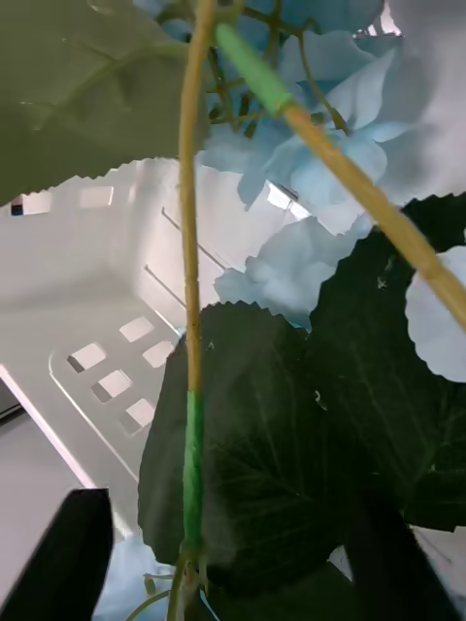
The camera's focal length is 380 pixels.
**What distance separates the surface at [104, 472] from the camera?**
approximately 0.201 meters

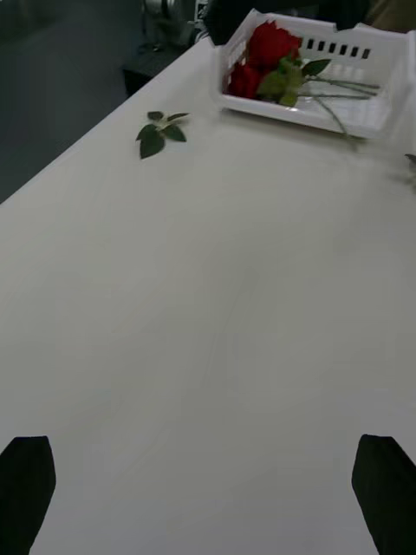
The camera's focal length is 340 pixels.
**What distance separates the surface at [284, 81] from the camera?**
approximately 0.666 meters

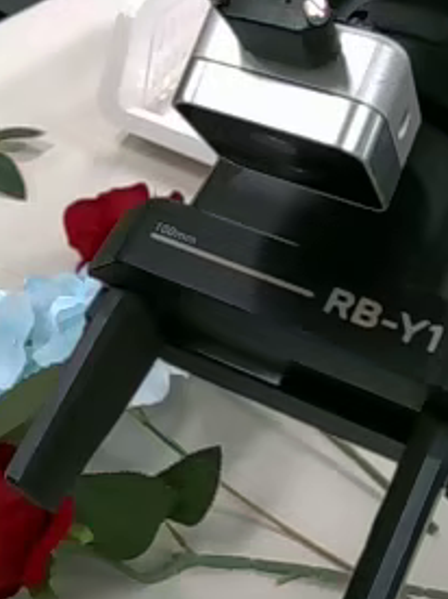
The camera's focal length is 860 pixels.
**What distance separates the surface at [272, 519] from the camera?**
approximately 0.491 meters

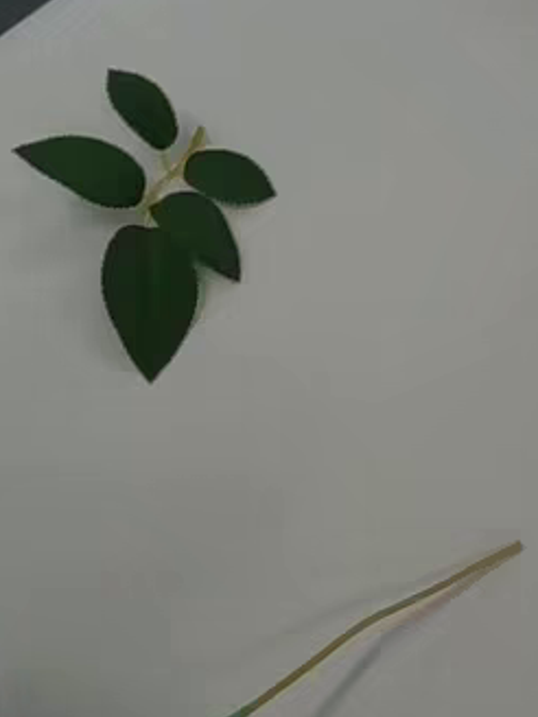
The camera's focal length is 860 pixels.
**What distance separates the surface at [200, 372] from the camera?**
approximately 0.394 meters

